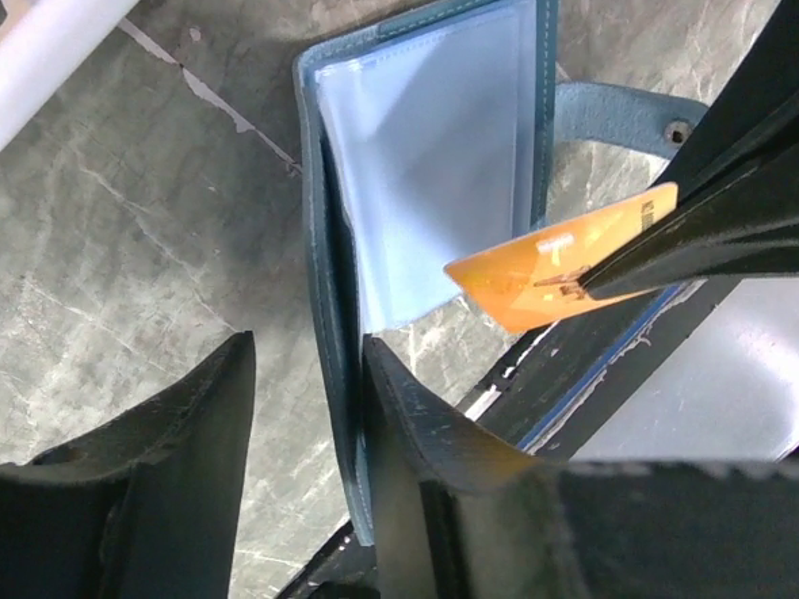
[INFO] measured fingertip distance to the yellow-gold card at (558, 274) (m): 0.071
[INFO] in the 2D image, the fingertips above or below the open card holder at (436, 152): below
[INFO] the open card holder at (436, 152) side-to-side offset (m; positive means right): 0.037
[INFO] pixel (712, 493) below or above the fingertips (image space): below
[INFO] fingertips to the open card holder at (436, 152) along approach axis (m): 0.060
